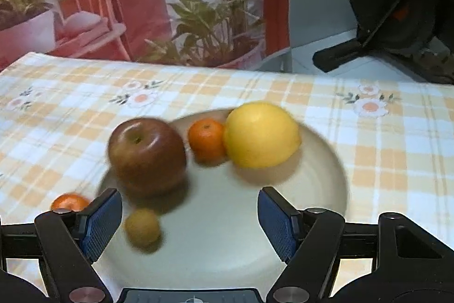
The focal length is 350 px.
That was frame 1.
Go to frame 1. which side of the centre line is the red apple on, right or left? left
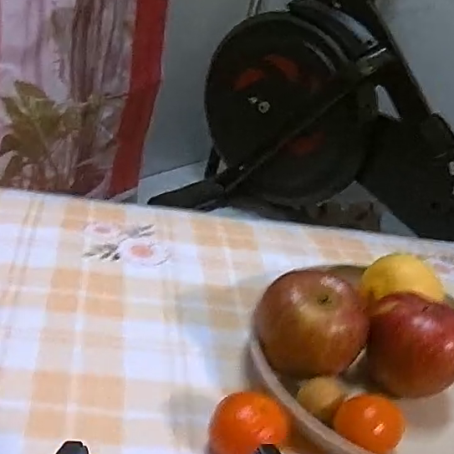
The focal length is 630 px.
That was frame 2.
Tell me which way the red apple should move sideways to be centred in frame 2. left
